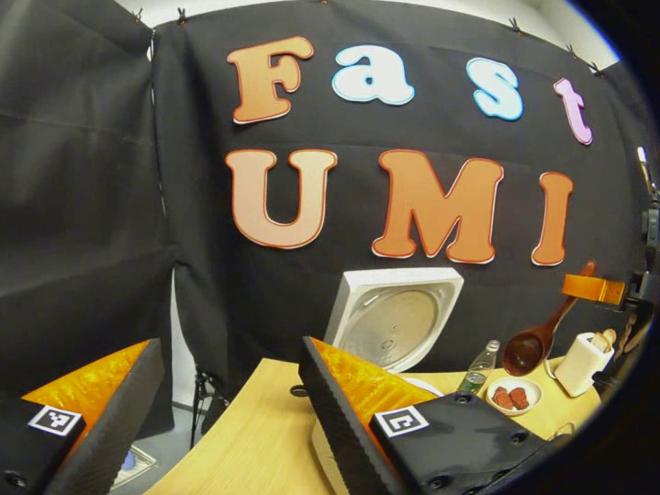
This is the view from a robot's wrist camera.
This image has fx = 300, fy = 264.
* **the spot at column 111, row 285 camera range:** 558 mm
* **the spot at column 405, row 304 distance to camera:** 459 mm
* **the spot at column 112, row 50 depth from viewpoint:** 472 mm
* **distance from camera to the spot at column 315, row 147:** 757 mm
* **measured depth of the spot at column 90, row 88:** 427 mm
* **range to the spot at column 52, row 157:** 353 mm
